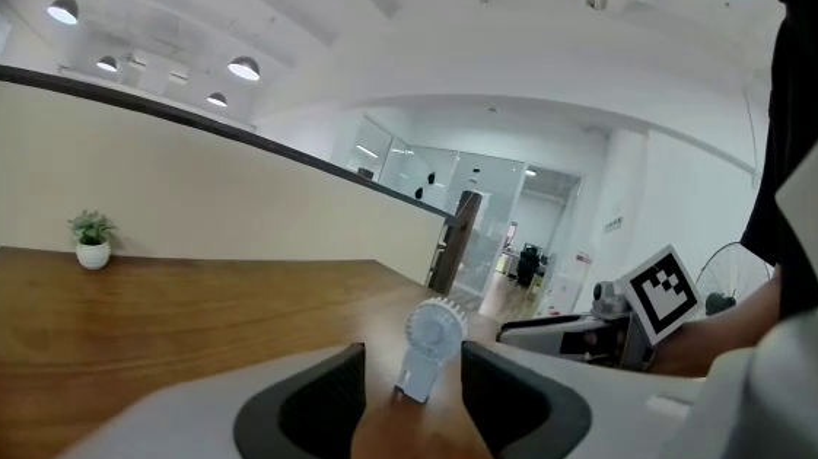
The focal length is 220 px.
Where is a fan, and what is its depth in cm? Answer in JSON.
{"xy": [430, 346], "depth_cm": 23.3}
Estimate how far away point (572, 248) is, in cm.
250.9
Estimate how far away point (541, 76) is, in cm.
147.8
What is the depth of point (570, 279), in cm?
222.0
